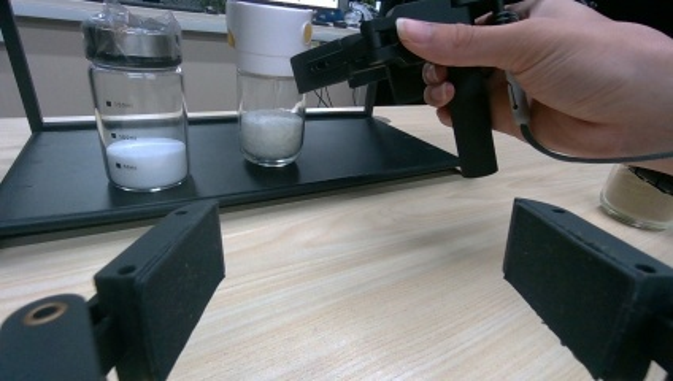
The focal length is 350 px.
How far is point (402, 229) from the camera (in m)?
0.258
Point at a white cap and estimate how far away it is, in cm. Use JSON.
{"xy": [270, 32], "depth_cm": 25.1}
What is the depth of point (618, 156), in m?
0.171
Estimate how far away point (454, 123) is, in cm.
22.7
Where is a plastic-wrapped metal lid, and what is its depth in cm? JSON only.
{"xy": [129, 40], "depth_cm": 20.3}
